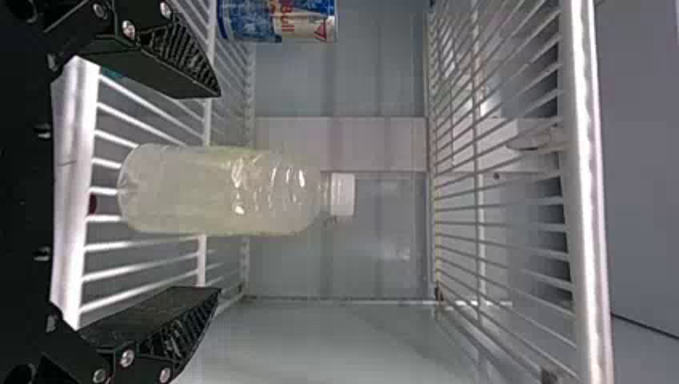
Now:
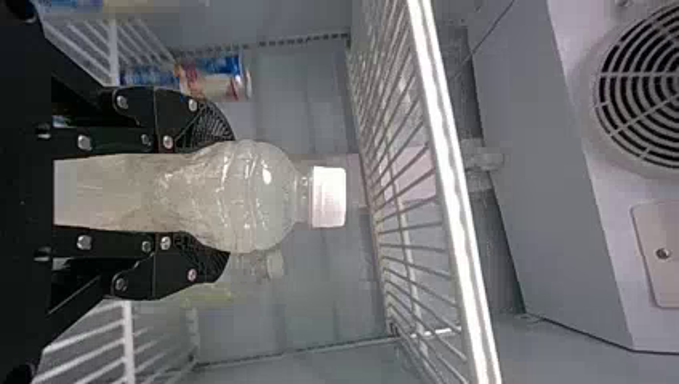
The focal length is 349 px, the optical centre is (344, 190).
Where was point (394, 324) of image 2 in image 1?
[440, 289]
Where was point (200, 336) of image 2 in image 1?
[250, 271]
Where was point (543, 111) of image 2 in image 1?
[641, 91]
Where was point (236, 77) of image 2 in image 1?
[329, 17]
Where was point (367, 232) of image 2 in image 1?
[421, 197]
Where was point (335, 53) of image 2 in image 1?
[415, 11]
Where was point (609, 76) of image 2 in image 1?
out of view
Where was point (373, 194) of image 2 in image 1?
[437, 159]
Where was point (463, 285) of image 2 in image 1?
[581, 231]
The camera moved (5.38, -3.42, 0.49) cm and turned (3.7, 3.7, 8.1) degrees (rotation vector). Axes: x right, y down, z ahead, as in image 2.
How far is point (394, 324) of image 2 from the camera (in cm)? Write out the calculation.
In image 1: (440, 289)
Lens distortion: small
With the camera's turn undone = (440, 289) rotated by (-3.7, -3.7, -8.1) degrees = (432, 299)
Shift in x = 432 − 394 = 38 px
Pixels from centre = 432 − 344 = 88 px
Depth = (focal length × move right − pixels from centre × move ahead) / shift = (349 × 5.38 − 88 × 0.49) / 38 = (1877.62 − 43.12) / 38 = 1834.5 / 38 = 48.3 cm
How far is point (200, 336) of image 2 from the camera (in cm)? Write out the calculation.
In image 1: (250, 271)
Lens distortion: small
With the camera's turn undone = (250, 271) rotated by (-3.7, -3.7, -8.1) degrees = (238, 312)
Shift in x = 238 − 200 = 38 px
Pixels from centre = 238 − 344 = -106 px
Depth = (focal length × move right − pixels from centre × move ahead) / shift = (349 × 5.38 − (-106) × 0.49) / 38 = (1877.62 − (-51.94)) / 38 = 1929.56 / 38 = 50.8 cm
